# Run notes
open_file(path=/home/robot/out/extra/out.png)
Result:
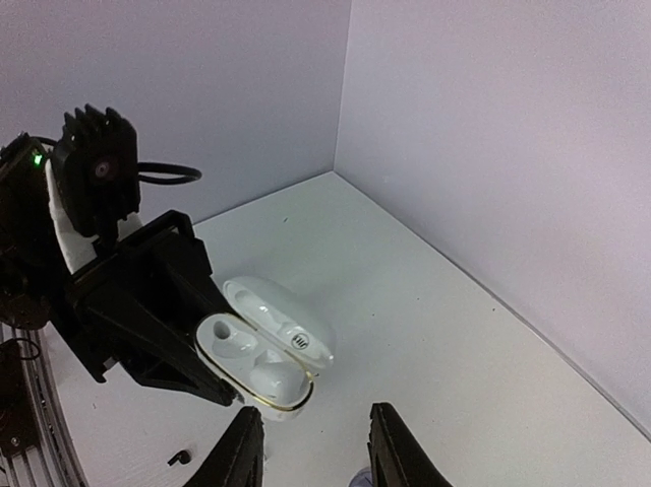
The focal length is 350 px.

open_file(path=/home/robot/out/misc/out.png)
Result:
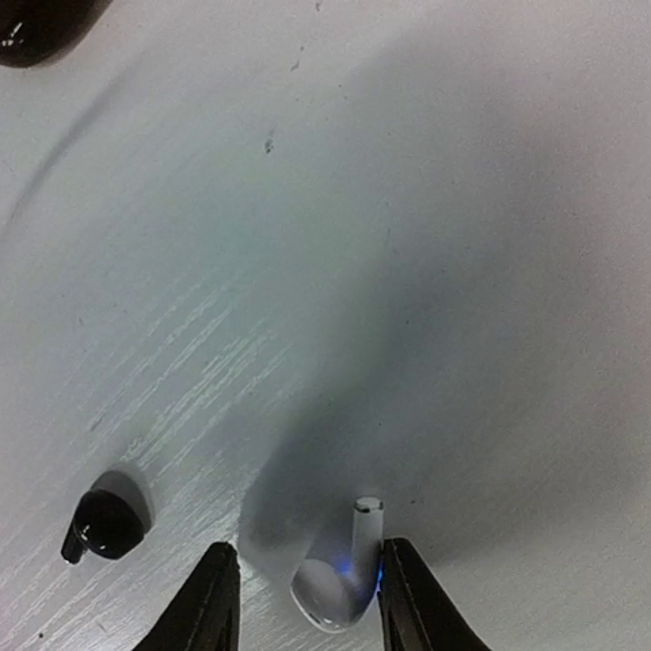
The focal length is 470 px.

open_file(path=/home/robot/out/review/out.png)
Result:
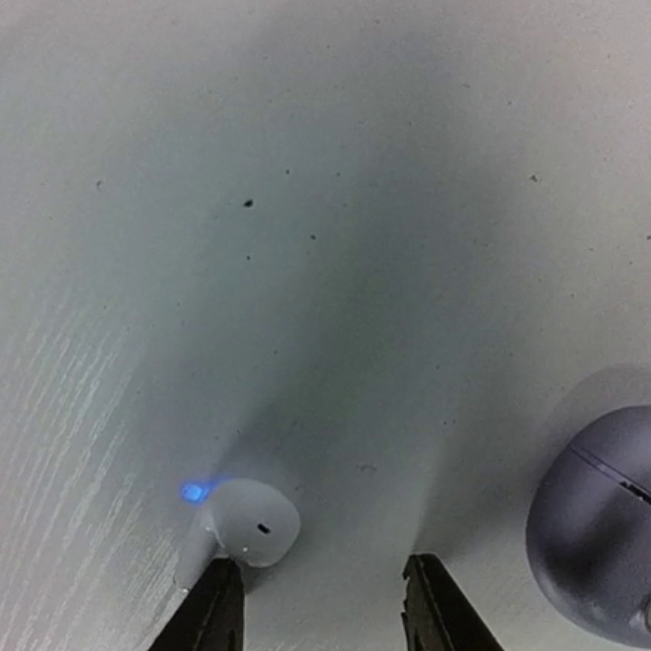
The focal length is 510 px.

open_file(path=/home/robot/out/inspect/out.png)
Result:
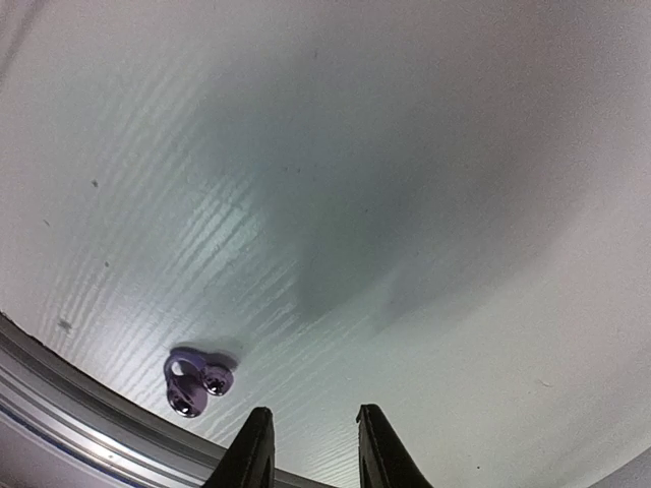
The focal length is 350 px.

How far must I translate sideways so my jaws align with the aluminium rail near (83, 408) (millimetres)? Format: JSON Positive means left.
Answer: {"left_mm": 129}
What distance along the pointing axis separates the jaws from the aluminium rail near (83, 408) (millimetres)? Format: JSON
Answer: {"result_mm": 34}
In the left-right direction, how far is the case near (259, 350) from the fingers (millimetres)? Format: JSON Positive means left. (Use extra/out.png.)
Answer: {"left_mm": 21}
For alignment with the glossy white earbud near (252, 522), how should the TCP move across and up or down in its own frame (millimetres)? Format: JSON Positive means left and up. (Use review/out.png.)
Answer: {"left_mm": 14, "up_mm": 10}
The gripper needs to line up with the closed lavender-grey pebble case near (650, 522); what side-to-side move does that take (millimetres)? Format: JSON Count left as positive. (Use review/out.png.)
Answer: {"left_mm": -55}
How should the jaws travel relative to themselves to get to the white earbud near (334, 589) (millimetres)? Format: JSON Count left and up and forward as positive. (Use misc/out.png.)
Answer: {"left_mm": -5, "up_mm": -1, "forward_mm": -6}
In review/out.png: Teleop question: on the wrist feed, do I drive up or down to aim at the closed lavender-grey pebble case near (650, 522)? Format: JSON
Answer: {"result": "up"}
